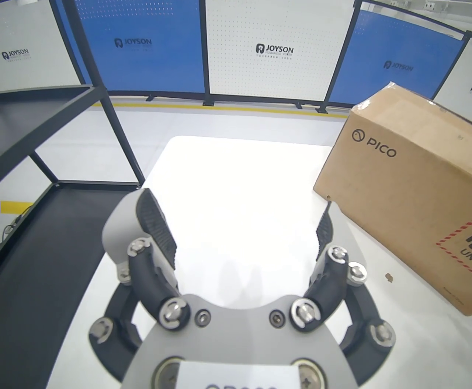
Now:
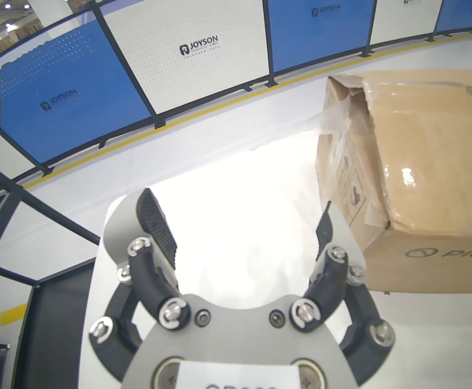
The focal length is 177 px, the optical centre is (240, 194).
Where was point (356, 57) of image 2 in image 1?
hidden
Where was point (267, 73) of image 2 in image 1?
[322, 99]
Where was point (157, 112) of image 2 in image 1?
[211, 91]
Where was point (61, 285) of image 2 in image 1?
[81, 193]
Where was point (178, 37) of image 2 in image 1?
[259, 35]
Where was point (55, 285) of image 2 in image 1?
[75, 190]
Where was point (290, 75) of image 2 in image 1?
[341, 110]
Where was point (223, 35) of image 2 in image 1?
[299, 50]
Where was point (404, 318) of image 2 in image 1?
[398, 304]
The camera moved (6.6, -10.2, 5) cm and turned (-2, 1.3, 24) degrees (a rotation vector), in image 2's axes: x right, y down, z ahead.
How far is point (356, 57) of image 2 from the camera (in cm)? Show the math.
Same point in image 1: hidden, so can't triangulate
Estimated depth: about 235.0 cm
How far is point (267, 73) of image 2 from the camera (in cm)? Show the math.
Same point in image 1: (322, 99)
Lens distortion: small
With the camera's turn undone = (322, 99) rotated by (2, -1.3, -24) degrees = (272, 67)
Shift in y = 67 - 73 = -6 px, too small to triangulate
Estimated depth: about 214.3 cm
